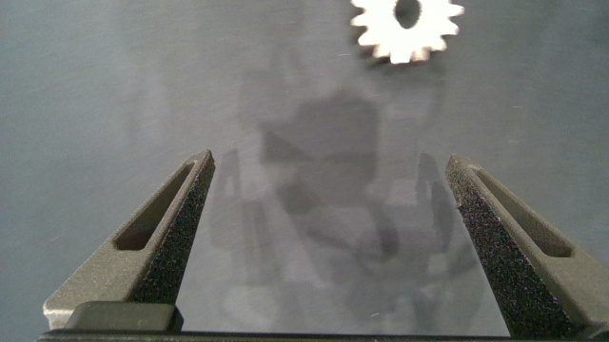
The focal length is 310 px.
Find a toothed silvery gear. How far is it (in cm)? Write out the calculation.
Position in the image: (402, 44)
Edges: (365, 31), (458, 31)
Size in the image = 458 - 365 = 93 px
Actual size ≈ 4.4 cm
Distance = focal length * actual size / size in the image = 310 * 4.4 / 93 = 14.7 cm
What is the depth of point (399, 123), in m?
0.153
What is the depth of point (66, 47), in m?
0.148
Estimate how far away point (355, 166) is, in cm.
15.7
